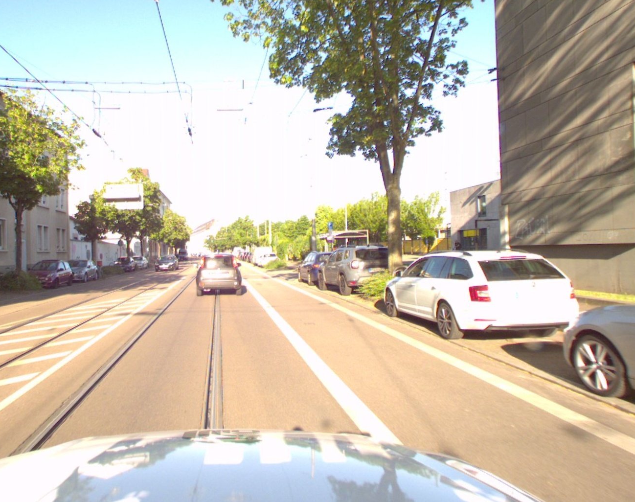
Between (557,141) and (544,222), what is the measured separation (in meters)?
2.20

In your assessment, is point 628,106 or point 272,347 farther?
point 628,106

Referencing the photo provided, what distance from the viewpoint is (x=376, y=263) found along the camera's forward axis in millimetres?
15606

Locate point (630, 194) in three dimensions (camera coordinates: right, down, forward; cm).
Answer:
(666, -122, 1226)

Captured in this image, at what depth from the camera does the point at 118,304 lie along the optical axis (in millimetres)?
14030

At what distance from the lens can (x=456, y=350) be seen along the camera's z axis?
7.74 meters

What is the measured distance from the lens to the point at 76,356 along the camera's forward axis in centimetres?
654

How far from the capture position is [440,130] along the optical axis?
1327 cm

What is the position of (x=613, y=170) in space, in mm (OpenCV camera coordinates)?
(6547, -1831, 12672)

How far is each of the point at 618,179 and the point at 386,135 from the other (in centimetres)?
515

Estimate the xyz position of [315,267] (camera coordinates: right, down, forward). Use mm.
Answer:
(-287, 700, 20537)

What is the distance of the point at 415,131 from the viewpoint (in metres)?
13.1

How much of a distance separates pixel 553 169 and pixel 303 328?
899 cm

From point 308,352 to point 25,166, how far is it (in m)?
17.7

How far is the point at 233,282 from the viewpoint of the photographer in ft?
51.5

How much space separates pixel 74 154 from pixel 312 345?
17.4 m

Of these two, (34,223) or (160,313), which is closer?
(160,313)

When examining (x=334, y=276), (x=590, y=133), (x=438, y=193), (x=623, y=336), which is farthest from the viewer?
(x=438, y=193)

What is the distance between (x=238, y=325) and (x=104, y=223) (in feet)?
91.2

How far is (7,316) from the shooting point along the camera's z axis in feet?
36.2

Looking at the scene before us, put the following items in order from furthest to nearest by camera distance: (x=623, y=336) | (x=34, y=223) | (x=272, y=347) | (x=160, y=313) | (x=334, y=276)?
1. (x=34, y=223)
2. (x=334, y=276)
3. (x=160, y=313)
4. (x=272, y=347)
5. (x=623, y=336)

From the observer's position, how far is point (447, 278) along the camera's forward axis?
8.76 metres

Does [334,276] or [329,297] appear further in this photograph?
[334,276]
